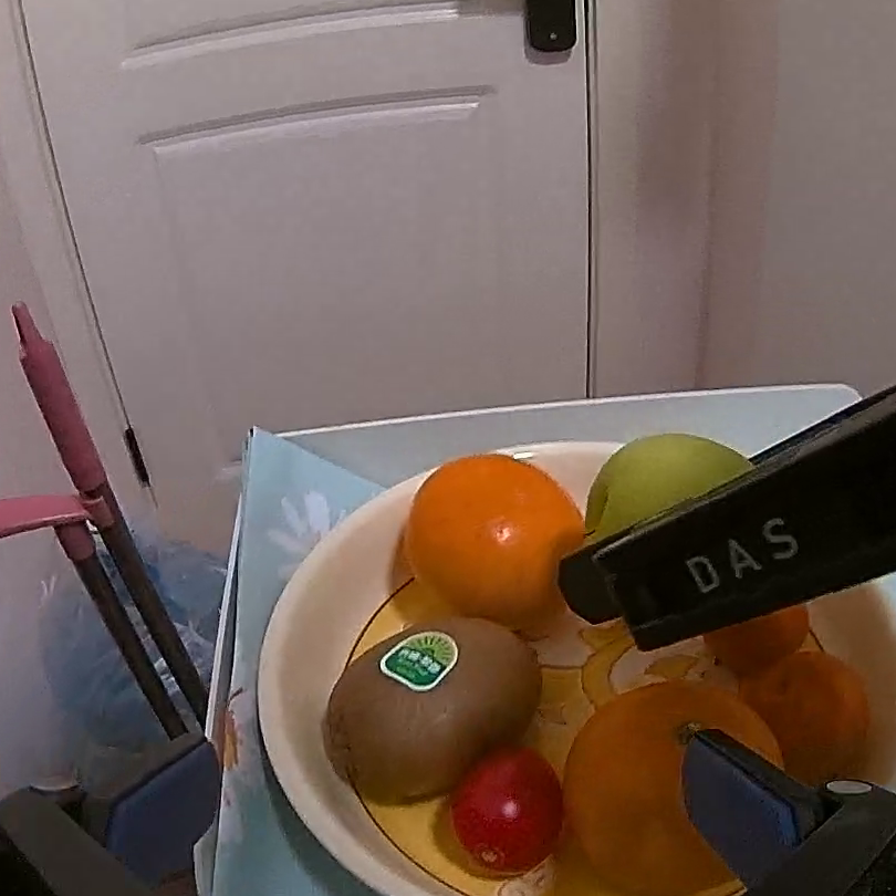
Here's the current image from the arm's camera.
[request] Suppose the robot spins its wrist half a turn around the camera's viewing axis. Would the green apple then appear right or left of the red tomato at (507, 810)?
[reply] Left.
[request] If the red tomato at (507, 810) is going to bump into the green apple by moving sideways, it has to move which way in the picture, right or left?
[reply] Right.
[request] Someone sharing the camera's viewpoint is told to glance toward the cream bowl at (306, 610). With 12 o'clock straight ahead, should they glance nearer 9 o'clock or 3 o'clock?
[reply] 9 o'clock.
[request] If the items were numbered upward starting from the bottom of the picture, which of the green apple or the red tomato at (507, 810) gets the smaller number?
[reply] The red tomato.
